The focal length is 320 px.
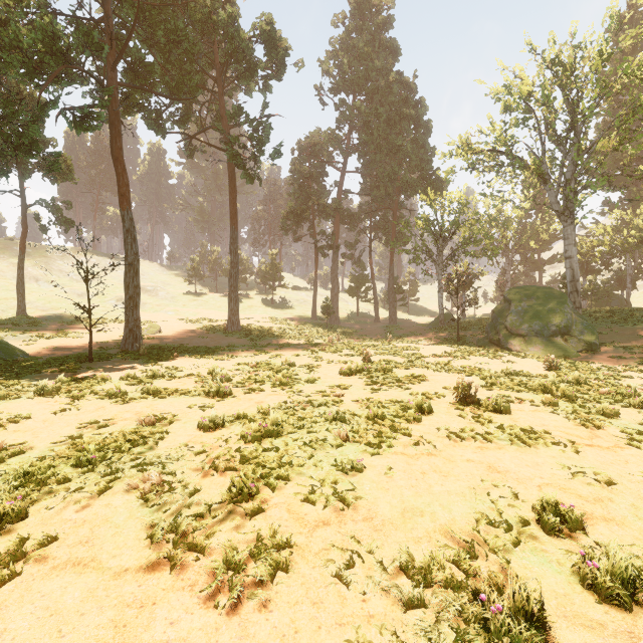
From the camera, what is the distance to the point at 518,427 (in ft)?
24.4

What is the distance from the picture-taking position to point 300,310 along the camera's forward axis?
49562mm

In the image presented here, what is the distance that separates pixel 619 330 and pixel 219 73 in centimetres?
3643

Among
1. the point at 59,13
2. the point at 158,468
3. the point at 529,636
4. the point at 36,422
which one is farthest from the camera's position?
the point at 59,13

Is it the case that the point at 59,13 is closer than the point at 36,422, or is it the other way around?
the point at 36,422

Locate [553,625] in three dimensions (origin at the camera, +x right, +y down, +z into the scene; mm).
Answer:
(2075, 2723, 2881)

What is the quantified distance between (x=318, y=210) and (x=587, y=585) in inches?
1664

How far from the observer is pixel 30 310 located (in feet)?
110

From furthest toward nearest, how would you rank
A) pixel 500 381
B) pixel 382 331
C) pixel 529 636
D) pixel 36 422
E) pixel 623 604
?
1. pixel 382 331
2. pixel 500 381
3. pixel 36 422
4. pixel 623 604
5. pixel 529 636

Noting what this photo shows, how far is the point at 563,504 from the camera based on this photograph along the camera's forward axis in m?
4.43

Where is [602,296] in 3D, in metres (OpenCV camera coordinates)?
(28.93, -2.54, 33.12)

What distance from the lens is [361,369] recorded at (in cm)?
1315

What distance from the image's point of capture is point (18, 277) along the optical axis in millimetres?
30094

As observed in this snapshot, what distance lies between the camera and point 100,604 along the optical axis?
10.0 feet

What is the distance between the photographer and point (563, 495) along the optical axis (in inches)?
193

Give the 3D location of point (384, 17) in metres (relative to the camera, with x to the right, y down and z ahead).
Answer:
(7.45, -36.07, 38.16)

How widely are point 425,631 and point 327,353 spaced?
52.4 ft

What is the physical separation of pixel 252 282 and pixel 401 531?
76.1m

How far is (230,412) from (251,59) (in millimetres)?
29563

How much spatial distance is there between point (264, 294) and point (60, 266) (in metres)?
32.5

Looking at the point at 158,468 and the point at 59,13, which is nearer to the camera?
the point at 158,468

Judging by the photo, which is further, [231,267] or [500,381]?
[231,267]

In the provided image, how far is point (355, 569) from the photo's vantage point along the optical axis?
3.50m
